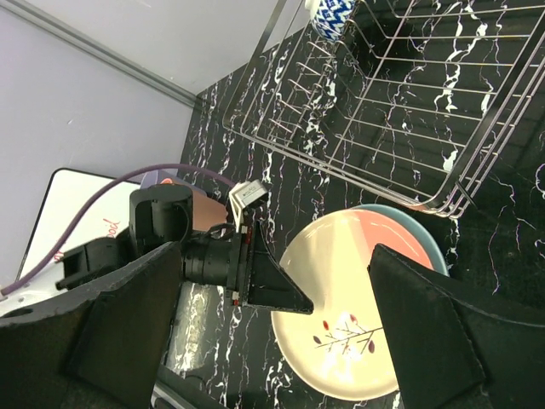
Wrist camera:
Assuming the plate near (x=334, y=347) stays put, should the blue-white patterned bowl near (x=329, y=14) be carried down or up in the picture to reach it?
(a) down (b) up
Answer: a
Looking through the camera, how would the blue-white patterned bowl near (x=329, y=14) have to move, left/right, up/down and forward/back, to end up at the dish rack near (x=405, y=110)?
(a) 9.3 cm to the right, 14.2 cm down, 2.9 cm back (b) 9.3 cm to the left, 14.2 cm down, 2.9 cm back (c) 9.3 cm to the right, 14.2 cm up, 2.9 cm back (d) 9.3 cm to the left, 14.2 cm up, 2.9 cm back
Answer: a
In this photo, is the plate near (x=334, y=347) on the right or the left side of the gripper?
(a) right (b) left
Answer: a
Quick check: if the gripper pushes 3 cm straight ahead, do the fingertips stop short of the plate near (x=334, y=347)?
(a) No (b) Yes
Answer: b
